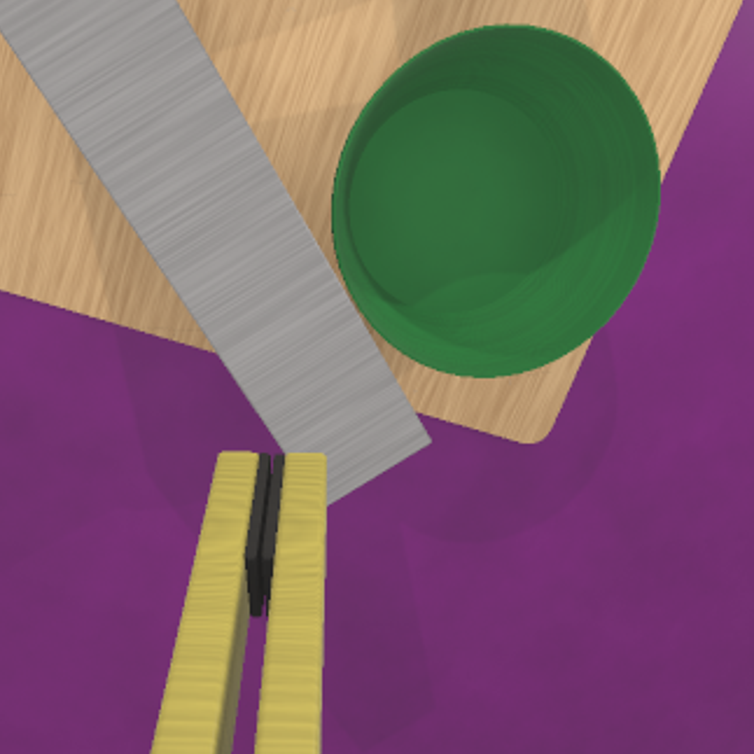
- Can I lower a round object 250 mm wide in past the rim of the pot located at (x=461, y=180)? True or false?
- False
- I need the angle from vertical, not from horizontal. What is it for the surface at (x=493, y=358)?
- Roughly 11 degrees
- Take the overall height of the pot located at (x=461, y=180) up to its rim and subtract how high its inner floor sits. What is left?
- Roughly 62 mm
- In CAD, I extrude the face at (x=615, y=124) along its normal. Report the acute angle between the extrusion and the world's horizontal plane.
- Roughly 12 degrees
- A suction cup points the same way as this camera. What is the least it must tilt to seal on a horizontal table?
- Roughly 22 degrees
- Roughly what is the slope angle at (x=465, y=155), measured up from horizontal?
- Roughly 0 degrees
